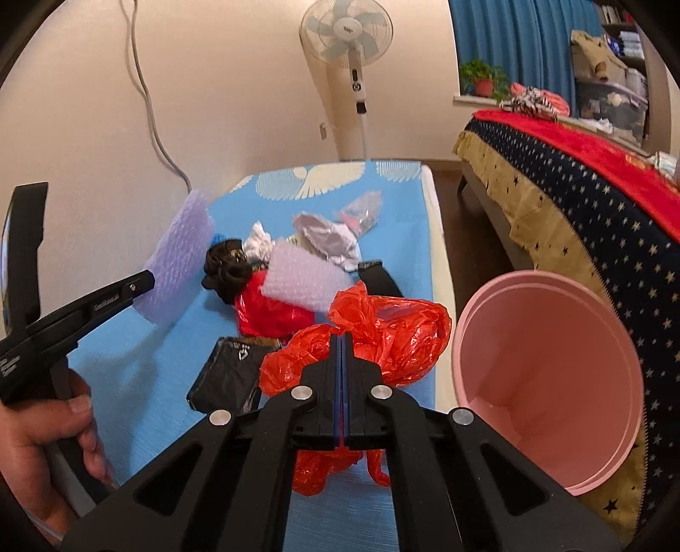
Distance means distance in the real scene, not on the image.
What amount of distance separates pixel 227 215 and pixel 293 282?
348 millimetres

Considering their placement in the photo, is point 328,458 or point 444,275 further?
point 444,275

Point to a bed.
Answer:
(573, 170)

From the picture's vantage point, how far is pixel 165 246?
0.210 metres

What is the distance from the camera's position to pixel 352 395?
79 mm

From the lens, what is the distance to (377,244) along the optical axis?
0.321 m

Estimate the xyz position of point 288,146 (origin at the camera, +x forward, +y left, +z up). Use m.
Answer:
(0.891, 0.196, 0.504)

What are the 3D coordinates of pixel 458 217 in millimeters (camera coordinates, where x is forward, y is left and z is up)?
(1068, -535, 279)

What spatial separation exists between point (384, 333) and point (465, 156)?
1107 mm

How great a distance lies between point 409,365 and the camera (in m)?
0.122

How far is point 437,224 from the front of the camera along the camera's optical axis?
0.326 m

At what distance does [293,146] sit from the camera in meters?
0.939

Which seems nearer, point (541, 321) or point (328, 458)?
point (328, 458)

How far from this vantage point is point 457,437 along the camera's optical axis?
0.055 m

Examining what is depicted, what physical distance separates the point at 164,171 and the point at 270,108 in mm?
514

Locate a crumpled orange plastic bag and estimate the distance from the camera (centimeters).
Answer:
[395,336], 13.0 centimeters

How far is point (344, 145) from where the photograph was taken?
1488 millimetres

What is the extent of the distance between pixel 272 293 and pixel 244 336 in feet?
0.209

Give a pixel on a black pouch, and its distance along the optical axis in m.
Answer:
(225, 374), 0.193 m

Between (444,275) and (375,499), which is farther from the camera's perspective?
(444,275)

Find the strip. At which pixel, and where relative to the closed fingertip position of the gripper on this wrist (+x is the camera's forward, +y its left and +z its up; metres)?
[179,272], offset (0.104, 0.167, 0.043)

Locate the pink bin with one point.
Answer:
(548, 374)
